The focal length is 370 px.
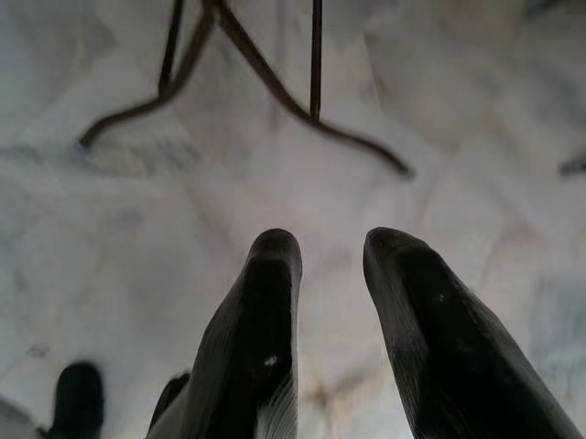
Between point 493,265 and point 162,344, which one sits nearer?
point 162,344

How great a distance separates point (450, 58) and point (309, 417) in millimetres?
808

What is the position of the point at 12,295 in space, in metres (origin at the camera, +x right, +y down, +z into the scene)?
(-0.485, 0.137, 0.625)

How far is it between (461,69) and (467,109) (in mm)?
102

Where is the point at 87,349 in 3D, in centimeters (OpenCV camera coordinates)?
(-34.4, 22.2, 60.5)

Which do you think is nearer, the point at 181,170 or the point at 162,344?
the point at 162,344

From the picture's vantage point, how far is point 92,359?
60.1 cm

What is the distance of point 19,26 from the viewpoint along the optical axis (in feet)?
2.859

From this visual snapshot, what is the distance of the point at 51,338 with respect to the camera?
0.608 meters

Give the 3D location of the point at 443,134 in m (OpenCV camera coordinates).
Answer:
(0.324, -0.177, 0.800)

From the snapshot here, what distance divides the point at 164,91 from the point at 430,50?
0.619m

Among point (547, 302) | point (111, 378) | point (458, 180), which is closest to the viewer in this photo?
point (111, 378)

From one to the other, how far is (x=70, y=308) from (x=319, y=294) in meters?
0.427

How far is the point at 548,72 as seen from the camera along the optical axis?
2.765ft

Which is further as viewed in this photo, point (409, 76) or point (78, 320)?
point (409, 76)

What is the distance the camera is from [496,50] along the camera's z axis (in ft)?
2.797

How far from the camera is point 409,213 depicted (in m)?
0.730

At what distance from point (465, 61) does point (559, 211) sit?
0.391 m

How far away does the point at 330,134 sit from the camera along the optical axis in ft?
2.082

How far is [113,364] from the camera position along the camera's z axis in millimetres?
600

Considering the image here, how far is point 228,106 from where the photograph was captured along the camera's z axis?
30.59 inches

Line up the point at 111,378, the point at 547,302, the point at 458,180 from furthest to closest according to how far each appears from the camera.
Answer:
the point at 458,180
the point at 547,302
the point at 111,378

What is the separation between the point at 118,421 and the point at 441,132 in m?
0.817
